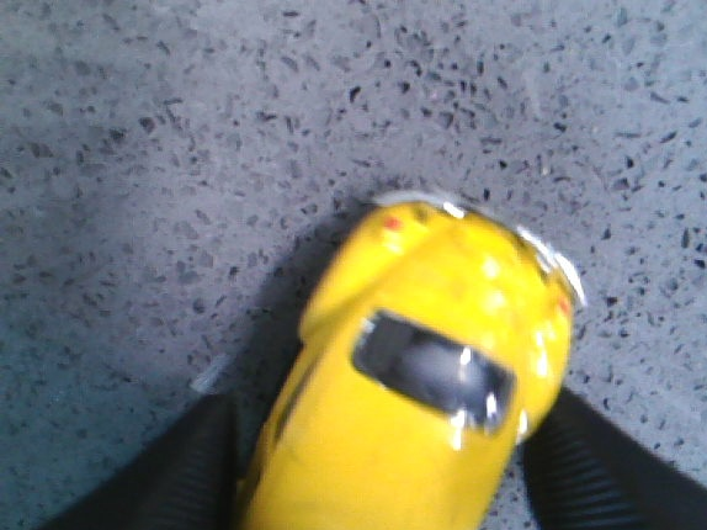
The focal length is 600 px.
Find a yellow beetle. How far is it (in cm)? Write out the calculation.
Pixel: (436, 326)
Opposite edges: (290, 376), (509, 454)
Apparent size = √((509 − 290)² + (454 − 376)²) = 232 px
Real size ≈ 3.9 cm
Depth = focal length × real size / apparent size = 600 × 3.9 / 232 = 10.1 cm
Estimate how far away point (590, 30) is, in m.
0.106
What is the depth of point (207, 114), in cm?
11.7
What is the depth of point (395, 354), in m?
0.095
